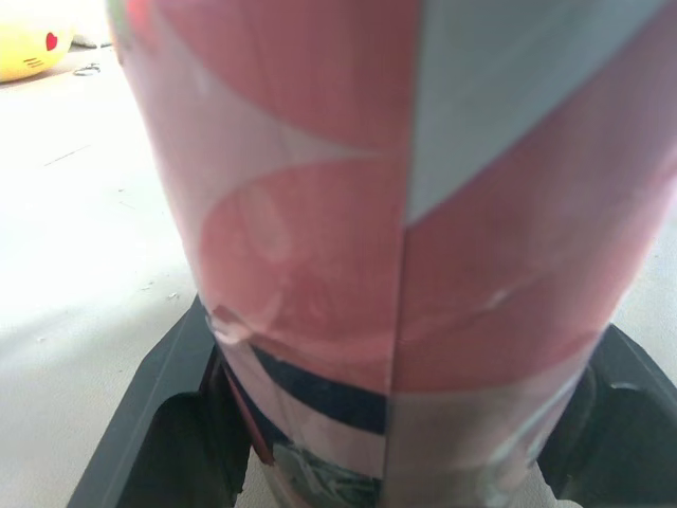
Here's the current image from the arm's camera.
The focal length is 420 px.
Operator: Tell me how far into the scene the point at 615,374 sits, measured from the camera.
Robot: Estimated at 2.4 inches.
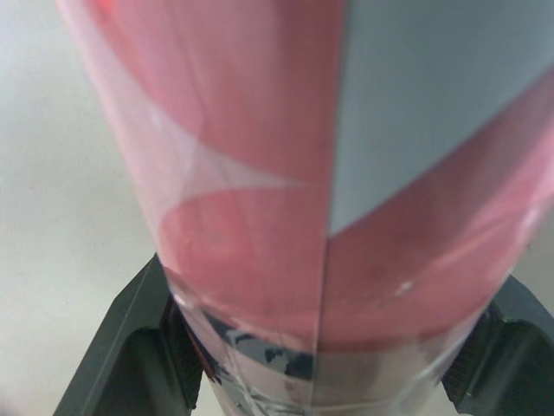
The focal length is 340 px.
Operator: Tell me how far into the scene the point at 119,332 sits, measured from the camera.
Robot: Estimated at 2.4 inches.
